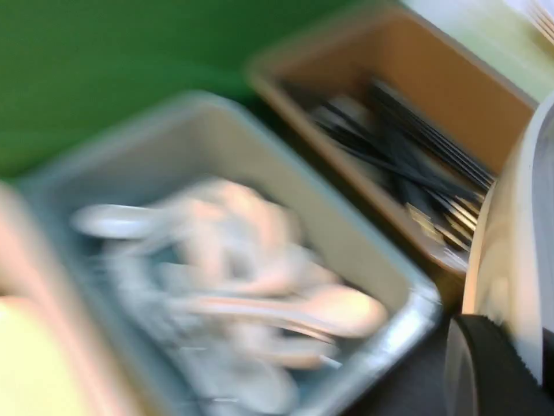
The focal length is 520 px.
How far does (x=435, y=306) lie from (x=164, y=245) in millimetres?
266

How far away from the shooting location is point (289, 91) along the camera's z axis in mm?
588

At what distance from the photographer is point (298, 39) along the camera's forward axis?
1.921 feet

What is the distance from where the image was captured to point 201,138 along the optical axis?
53.8cm

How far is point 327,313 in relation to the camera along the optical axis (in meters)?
0.47

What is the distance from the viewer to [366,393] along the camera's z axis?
17.86 inches

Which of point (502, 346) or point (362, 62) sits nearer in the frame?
point (502, 346)

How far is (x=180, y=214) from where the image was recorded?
53.7cm

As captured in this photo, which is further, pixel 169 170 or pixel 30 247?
pixel 169 170

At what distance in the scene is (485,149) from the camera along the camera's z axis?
62.5 centimetres

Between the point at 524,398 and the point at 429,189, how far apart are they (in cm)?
52.9

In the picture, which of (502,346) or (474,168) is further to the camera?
(474,168)

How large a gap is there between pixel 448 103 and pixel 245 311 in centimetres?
37.0

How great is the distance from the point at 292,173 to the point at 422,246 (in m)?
0.15

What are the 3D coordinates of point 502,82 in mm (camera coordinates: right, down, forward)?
(253, -140, 575)

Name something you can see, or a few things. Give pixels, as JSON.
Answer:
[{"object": "plate", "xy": [543, 219]}]

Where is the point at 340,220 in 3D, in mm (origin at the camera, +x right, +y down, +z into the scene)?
(61, 12, 495)

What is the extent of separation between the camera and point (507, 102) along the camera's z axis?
0.58 m
